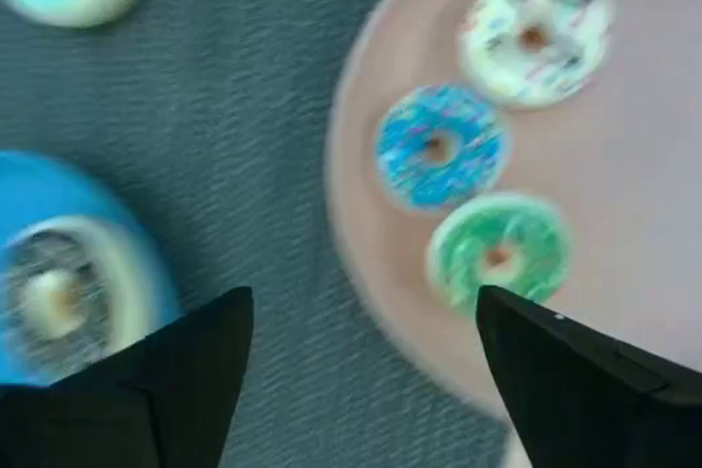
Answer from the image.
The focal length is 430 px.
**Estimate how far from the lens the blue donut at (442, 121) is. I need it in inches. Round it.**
5 inches.

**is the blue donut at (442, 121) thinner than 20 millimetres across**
No.

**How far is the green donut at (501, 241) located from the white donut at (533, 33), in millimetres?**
64 millimetres.

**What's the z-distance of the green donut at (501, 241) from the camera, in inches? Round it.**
5 inches.

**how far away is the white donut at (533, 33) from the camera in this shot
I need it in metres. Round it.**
0.13 metres.

